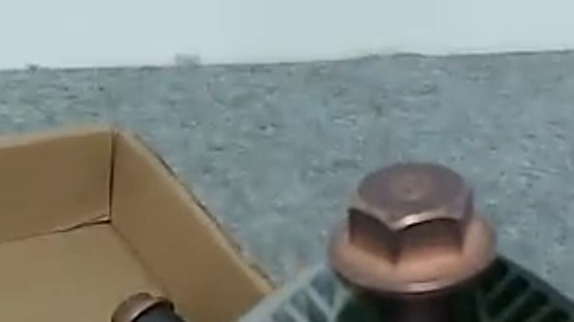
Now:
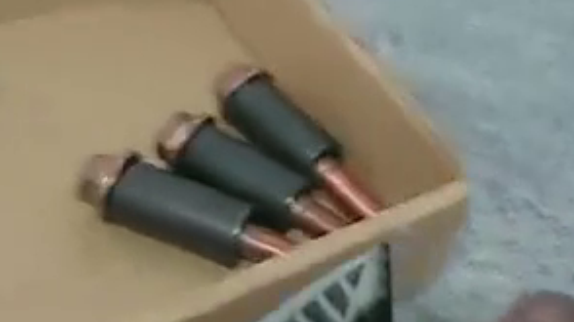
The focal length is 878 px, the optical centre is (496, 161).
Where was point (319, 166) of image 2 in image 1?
out of view
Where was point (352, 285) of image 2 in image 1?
on the gripper
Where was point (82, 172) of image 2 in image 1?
out of view
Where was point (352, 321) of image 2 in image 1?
on the gripper
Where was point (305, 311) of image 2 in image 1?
on the gripper
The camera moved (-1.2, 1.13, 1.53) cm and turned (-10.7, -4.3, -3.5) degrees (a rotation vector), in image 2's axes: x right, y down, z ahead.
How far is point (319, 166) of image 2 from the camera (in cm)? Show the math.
In image 1: out of view, so can't triangulate
Depth ≈ 23.6 cm
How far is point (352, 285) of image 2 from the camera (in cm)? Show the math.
In image 1: it moves with the camera, so can't triangulate
Depth ≈ 11.7 cm
